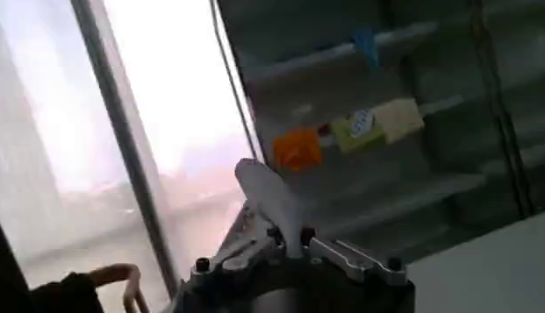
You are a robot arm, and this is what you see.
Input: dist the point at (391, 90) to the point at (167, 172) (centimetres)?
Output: ~136 centimetres
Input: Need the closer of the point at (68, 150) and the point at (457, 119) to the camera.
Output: the point at (457, 119)
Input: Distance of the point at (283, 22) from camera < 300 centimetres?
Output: yes
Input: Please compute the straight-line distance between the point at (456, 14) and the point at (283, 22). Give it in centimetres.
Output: ~81 centimetres
